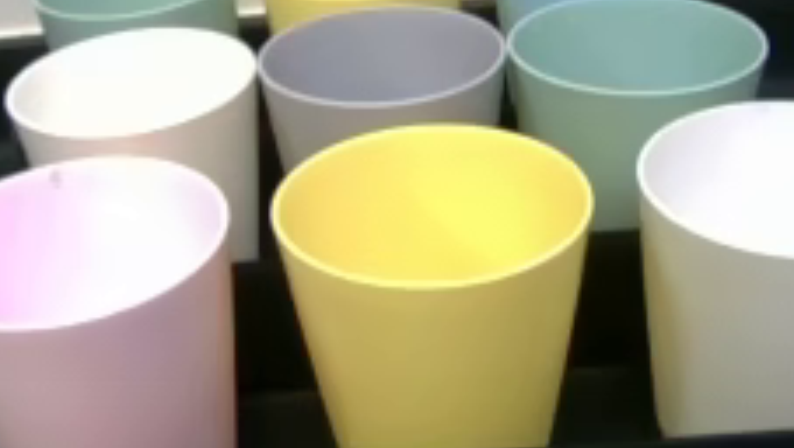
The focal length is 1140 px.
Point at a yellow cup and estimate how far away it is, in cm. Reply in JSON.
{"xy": [431, 218], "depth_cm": 31.3}
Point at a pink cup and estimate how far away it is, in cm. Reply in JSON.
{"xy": [68, 264], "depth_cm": 30.1}
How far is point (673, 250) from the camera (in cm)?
27.0
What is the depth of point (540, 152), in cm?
29.5
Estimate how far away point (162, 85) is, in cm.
36.6
